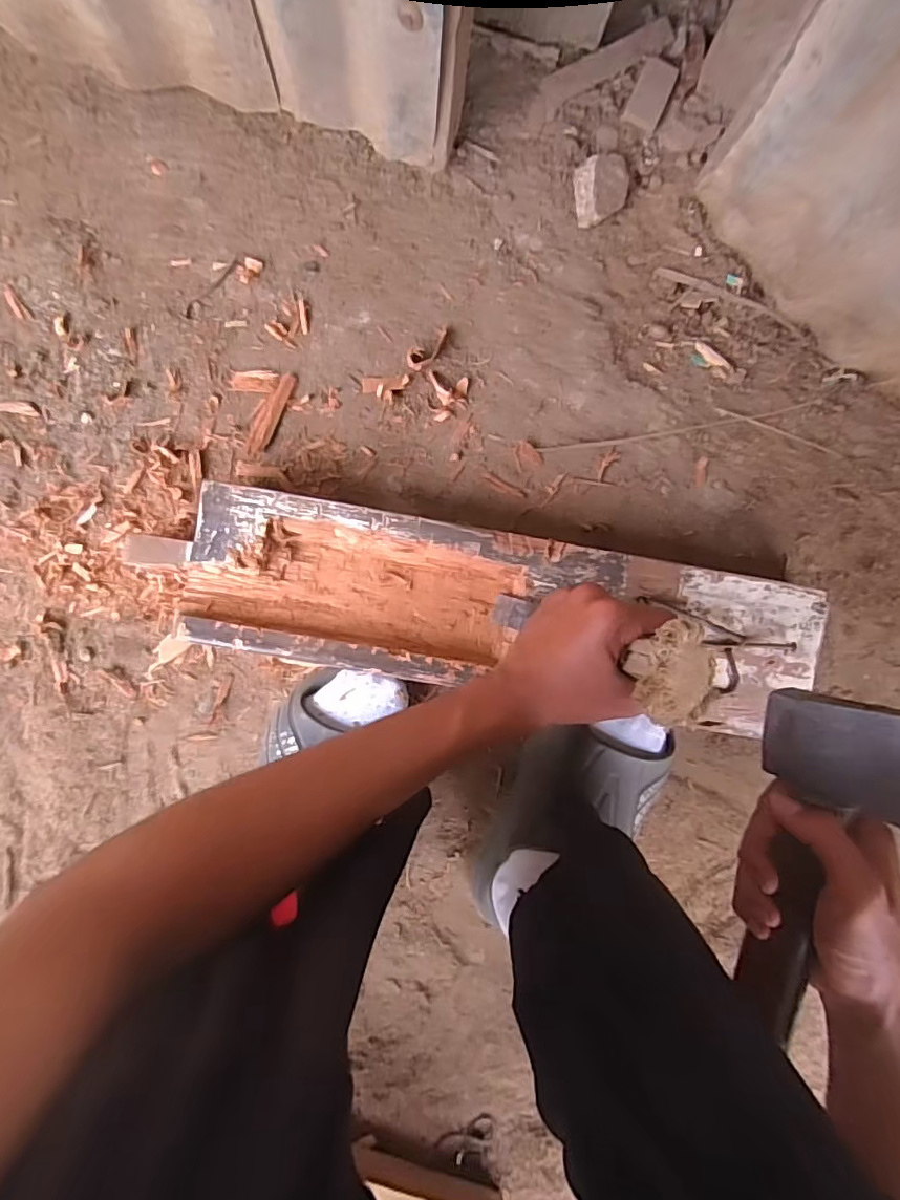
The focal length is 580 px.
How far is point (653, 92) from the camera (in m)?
0.52
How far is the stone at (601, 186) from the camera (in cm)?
52.8
